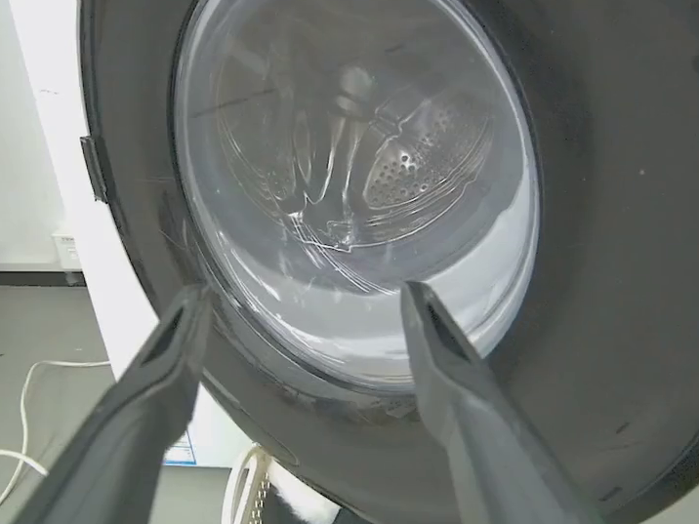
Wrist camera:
(1) Which is nearest the camera out of the spot at pixel (x=12, y=243) and the spot at pixel (x=63, y=61)? Return JSON.
Solution: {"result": "spot at pixel (x=63, y=61)"}
(2) How far does the spot at pixel (x=17, y=262) lie from the point of view of this shot (cm)? Return JSON.
Solution: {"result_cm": 114.4}
(3) Depth estimate for the spot at pixel (x=57, y=220), please. Give it in cm. Return JSON.
Solution: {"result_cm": 107.9}
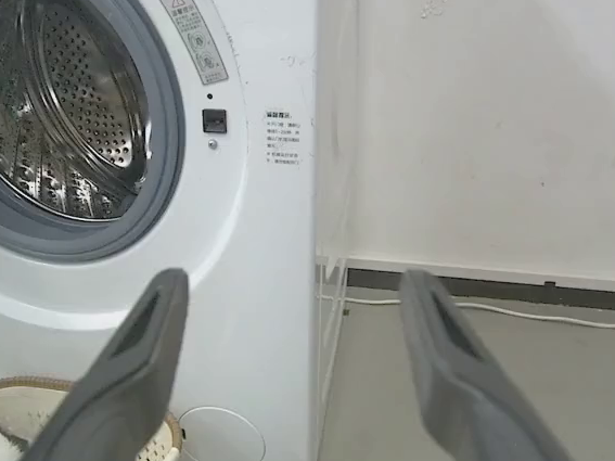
(4) Which is nearest the camera out of the spot at pixel (x=142, y=248) and the spot at pixel (x=474, y=301)? Return JSON.
Solution: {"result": "spot at pixel (x=142, y=248)"}
(5) How far does the spot at pixel (x=71, y=324) lie from the point of view of this shot (cm)? Return JSON.
Solution: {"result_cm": 60.3}
(6) Depth estimate for the spot at pixel (x=347, y=394), please. Give it in cm. Return JSON.
Solution: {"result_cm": 84.6}
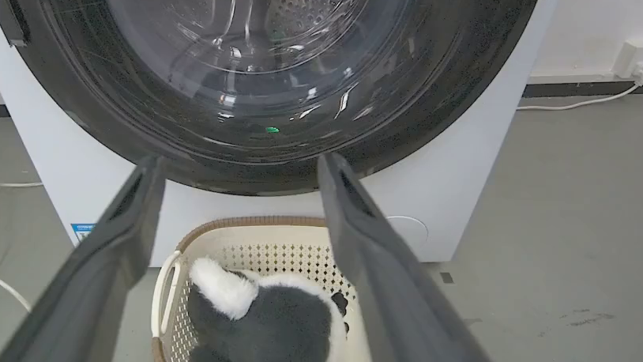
(7) Which is nearest the camera out of the spot at pixel (x=503, y=301) and the spot at pixel (x=492, y=33)? Return JSON.
Solution: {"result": "spot at pixel (x=492, y=33)"}
(8) How far does the spot at pixel (x=490, y=251) lie from the point of view of this shot (cm)? Return JSON.
Solution: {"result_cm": 74.5}
(9) Depth estimate for the spot at pixel (x=321, y=17), please. Give it in cm. Return JSON.
Solution: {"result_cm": 41.3}
